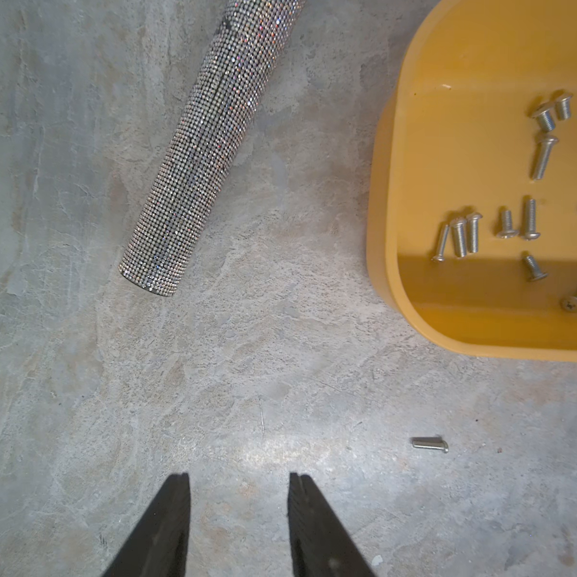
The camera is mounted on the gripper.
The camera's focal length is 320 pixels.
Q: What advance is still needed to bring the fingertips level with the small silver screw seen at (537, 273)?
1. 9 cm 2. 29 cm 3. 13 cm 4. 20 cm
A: 3
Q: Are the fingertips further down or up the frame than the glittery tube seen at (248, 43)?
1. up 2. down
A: 2
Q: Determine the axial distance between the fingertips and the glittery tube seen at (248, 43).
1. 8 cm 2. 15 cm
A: 2
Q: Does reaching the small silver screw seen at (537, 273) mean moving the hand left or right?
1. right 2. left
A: 1
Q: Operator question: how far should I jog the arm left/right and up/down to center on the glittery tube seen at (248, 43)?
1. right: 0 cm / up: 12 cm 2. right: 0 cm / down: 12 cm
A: 1
